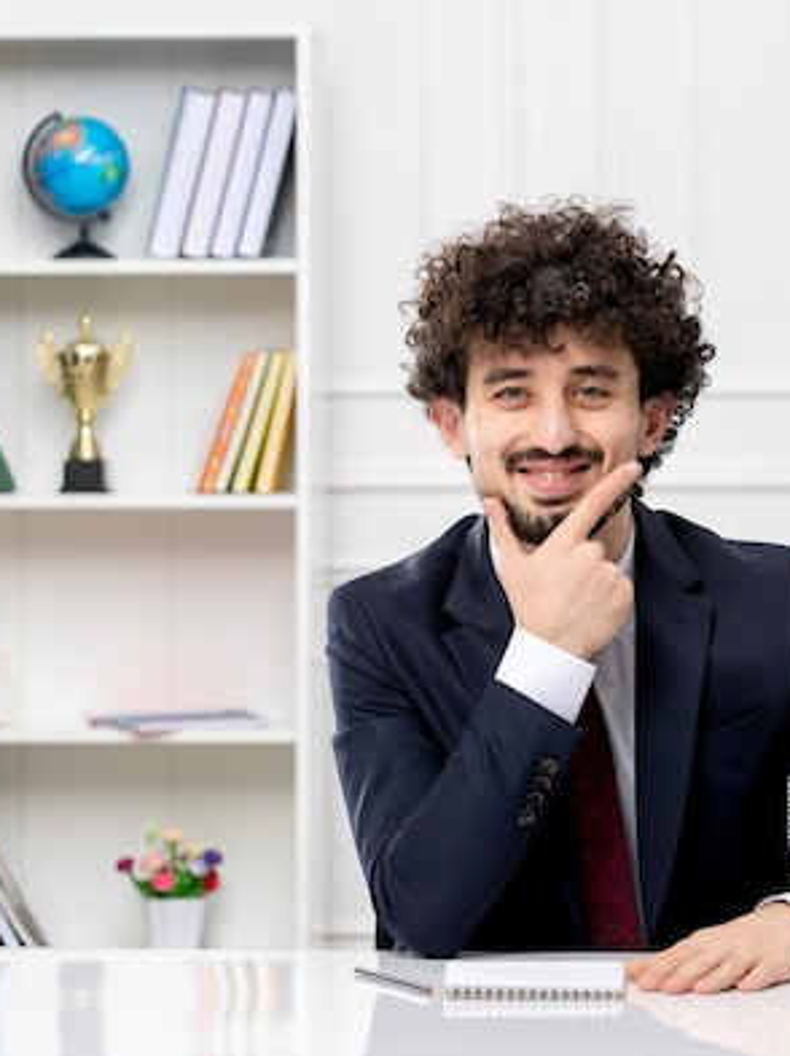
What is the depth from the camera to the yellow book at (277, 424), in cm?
386.1
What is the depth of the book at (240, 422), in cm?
386.5
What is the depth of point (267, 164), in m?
3.826
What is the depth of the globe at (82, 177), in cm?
384.0
